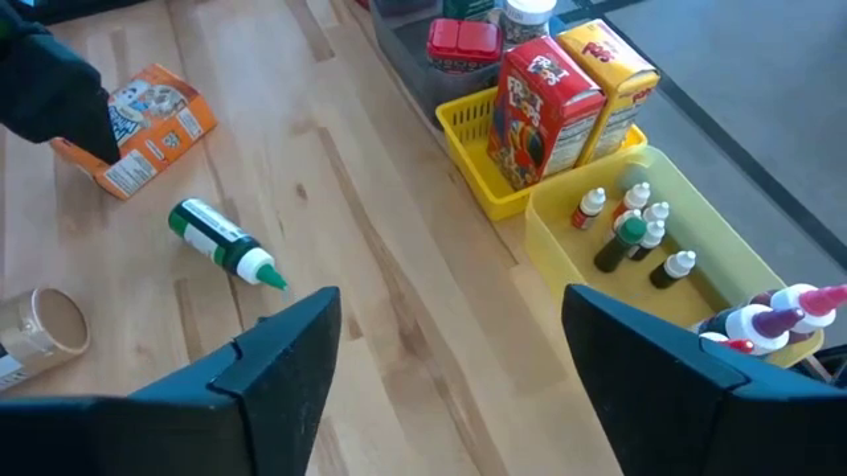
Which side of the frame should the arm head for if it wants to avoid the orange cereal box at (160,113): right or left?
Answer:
Right
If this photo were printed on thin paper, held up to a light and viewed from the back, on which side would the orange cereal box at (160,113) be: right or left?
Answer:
Right
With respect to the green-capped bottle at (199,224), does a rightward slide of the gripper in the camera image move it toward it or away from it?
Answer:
Away from it
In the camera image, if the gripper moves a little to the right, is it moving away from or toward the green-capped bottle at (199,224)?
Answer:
Away from
